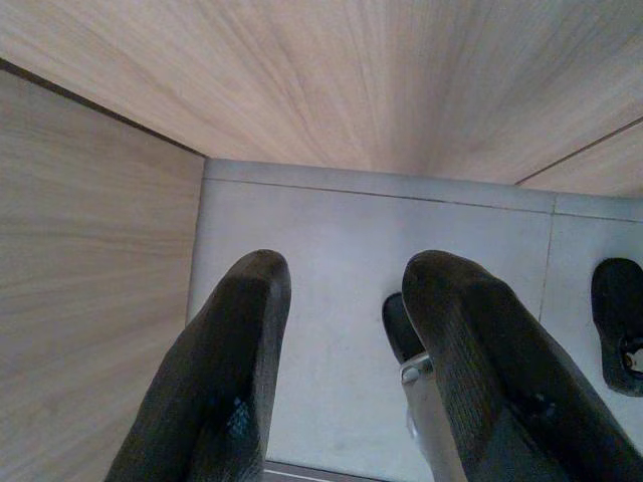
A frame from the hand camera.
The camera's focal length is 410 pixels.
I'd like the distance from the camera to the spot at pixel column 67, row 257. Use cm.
43.5 centimetres.
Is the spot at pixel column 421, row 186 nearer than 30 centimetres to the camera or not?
No.
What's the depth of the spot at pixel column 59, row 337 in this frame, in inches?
17.2 inches.
